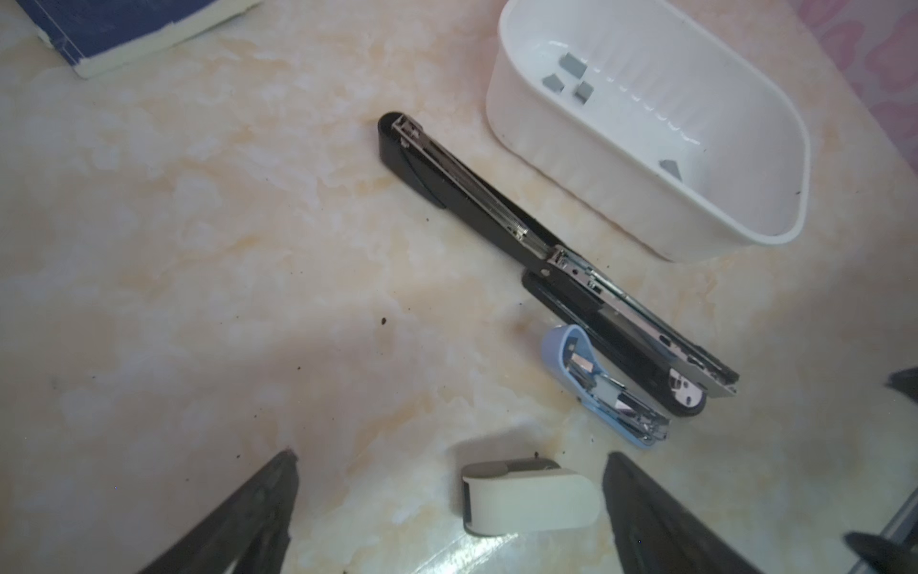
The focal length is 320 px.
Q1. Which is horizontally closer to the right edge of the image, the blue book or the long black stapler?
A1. The long black stapler

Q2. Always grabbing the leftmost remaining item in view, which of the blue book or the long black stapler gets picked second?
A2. The long black stapler

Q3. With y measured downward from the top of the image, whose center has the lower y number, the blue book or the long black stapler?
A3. The blue book

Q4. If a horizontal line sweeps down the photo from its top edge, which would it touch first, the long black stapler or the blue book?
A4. The blue book

